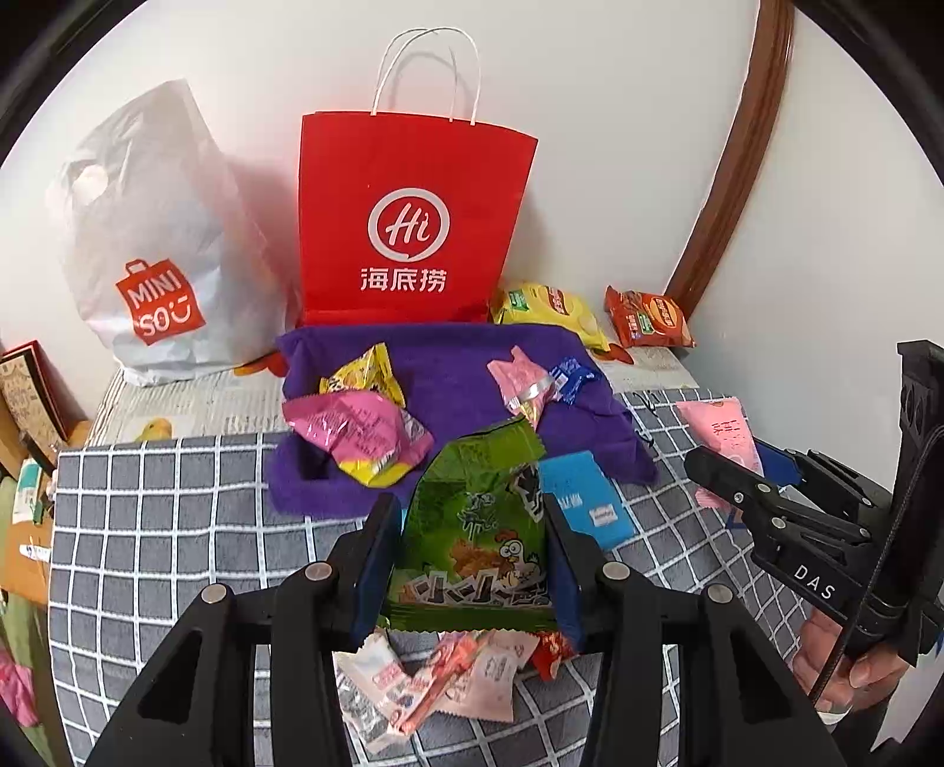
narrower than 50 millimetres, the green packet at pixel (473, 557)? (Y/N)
Y
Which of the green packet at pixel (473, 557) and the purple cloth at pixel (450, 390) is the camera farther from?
purple cloth
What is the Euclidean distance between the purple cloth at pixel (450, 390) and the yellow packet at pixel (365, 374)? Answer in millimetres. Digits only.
108
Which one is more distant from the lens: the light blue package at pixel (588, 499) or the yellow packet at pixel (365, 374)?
yellow packet
